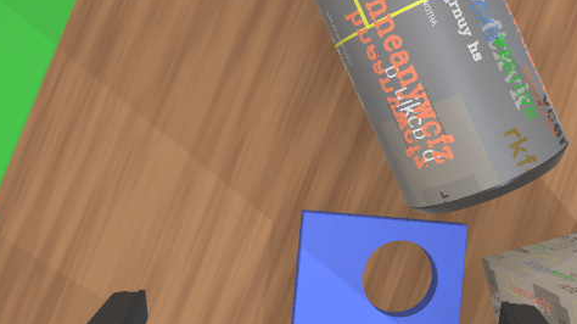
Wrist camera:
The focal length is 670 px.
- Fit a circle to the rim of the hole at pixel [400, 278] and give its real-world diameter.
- 3.3 cm
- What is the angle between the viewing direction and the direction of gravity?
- 5 degrees
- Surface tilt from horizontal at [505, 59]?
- 24 degrees
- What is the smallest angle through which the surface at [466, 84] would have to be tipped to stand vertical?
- 84 degrees
